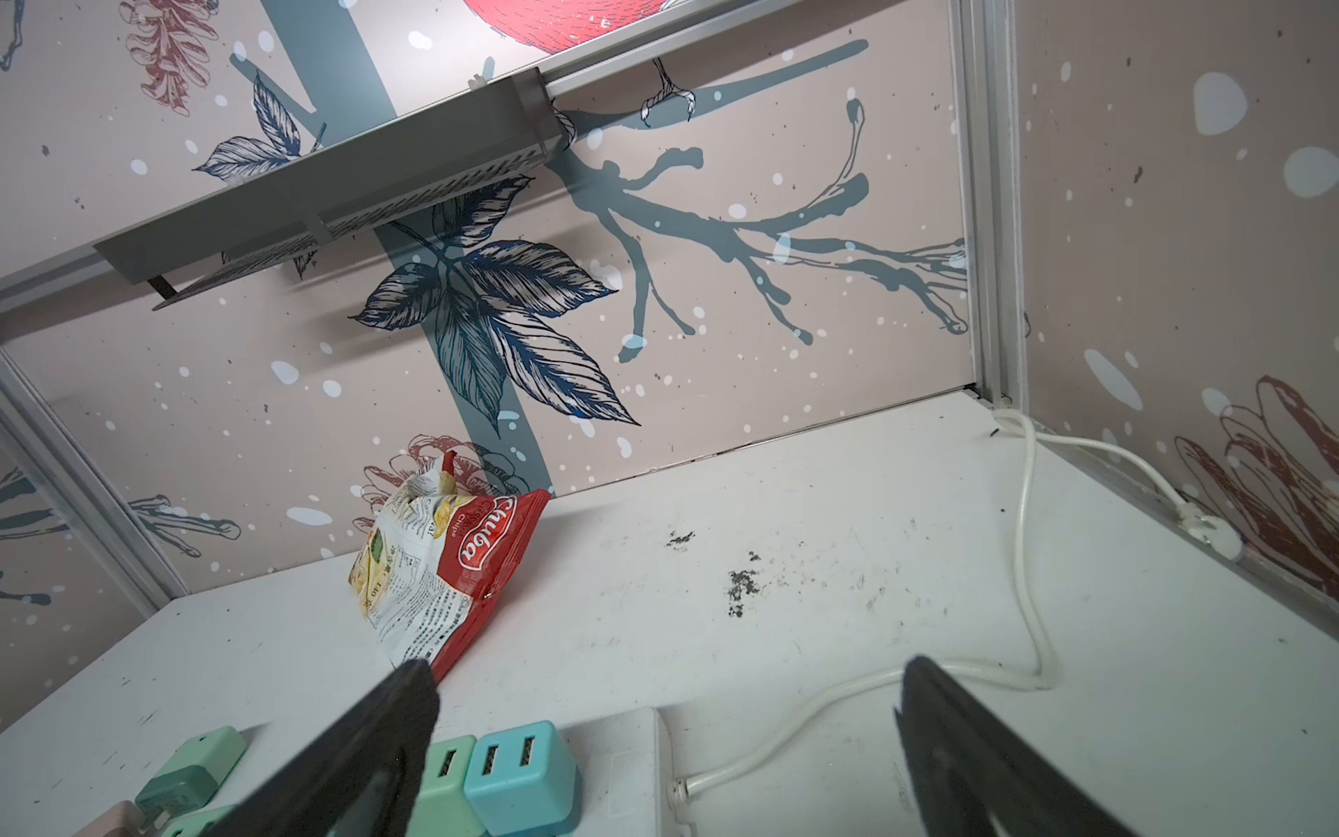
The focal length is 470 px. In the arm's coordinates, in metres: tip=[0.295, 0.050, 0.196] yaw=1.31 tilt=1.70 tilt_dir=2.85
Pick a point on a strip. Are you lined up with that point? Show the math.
Strip: pixel (623, 761)
Where the gripper would land if lowered vertically: below the picture
Gap right in the picture ≈ -0.066 m
Gap up in the picture ≈ 0.103 m
Picture right, in the arm's axes = (cos(yaw), sin(yaw)) = (cos(1.31), sin(1.31)) = (0.258, 0.966)
Picture up, in the arm's axes = (-sin(yaw), cos(yaw)) = (-0.966, 0.258)
Move = gap right × picture right + gap up × picture up = -0.066 × (0.258, 0.966) + 0.103 × (-0.966, 0.258) = (-0.117, -0.037) m
New position = tip + move = (0.295, 0.050) + (-0.117, -0.037) = (0.178, 0.013) m
Length of the move = √((-0.117)² + (-0.037)²) = 0.123 m
Lined up (within 0.02 m)? 0.123 ≥ 0.02, so no
